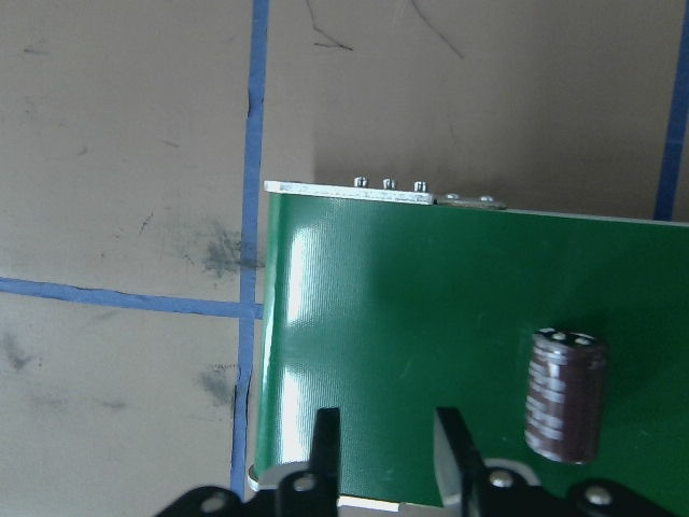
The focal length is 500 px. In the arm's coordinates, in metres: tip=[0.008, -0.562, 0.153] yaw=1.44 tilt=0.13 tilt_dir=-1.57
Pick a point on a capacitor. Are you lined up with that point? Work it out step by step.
Capacitor: pixel (567, 365)
Spot straight below the gripper: (395, 357)
Offset right in the picture: about 0.074 m
Offset up in the picture: about 0.006 m
Picture right, in the arm's axes = (cos(yaw), sin(yaw)) = (cos(1.44), sin(1.44)) = (0.130, 0.991)
Picture up, in the arm's axes = (-sin(yaw), cos(yaw)) = (-0.991, 0.130)
Move = offset right * picture right + offset up * picture up = 0.074 * (0.130, 0.991) + 0.006 * (-0.991, 0.130) = (0.004, 0.074) m
Goal = tip + move = (0.008, -0.562) + (0.004, 0.074) = (0.012, -0.488) m
Length of the move = sqrt(0.004^2 + 0.074^2) = 0.074 m
Lined up (within 0.02 m)? 0.074 >= 0.02, so no
